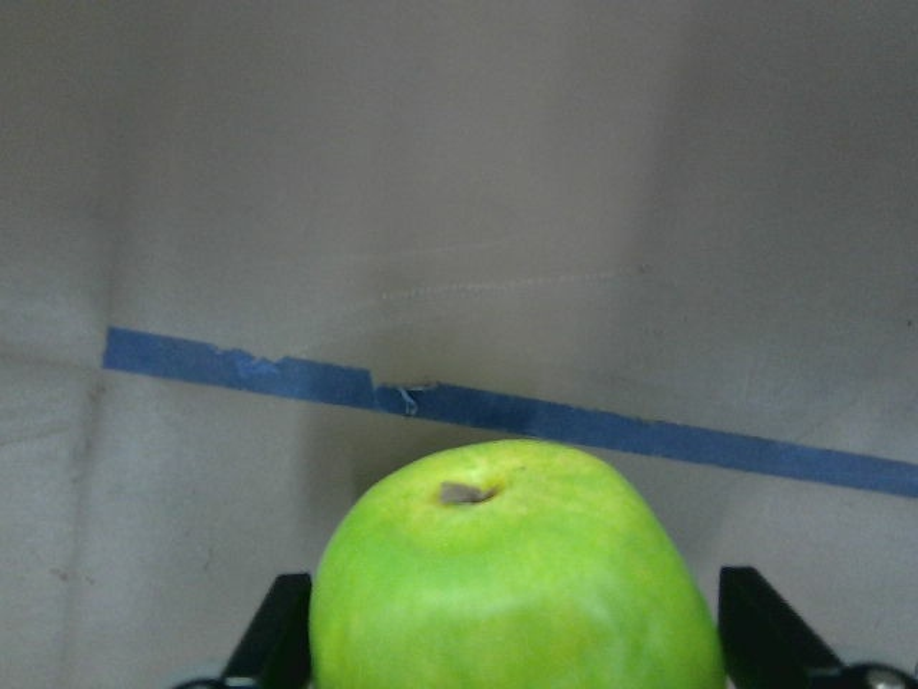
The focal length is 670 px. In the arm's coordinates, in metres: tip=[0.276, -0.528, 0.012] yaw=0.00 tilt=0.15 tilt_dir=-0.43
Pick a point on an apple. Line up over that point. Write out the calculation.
Apple: at (502, 563)
Going straight down, the gripper lands at: (498, 553)
Offset right in the picture ≈ -0.009 m
Offset up in the picture ≈ 0.025 m
Picture right, in the arm's axes = (cos(yaw), sin(yaw)) = (cos(0.00), sin(0.00)) = (1.000, 0.000)
Picture up, in the arm's axes = (-sin(yaw), cos(yaw)) = (0.000, 1.000)
Move = offset right * picture right + offset up * picture up = -0.009 * (1.000, 0.000) + 0.025 * (0.000, 1.000) = (-0.009, 0.025) m
Target = tip + move = (0.276, -0.528) + (-0.009, 0.025) = (0.267, -0.503) m
Distance to move = sqrt((-0.009)^2 + 0.025^2) = 0.027 m
Lined up before the move (within 0.02 m)? 0.027 >= 0.02, so no
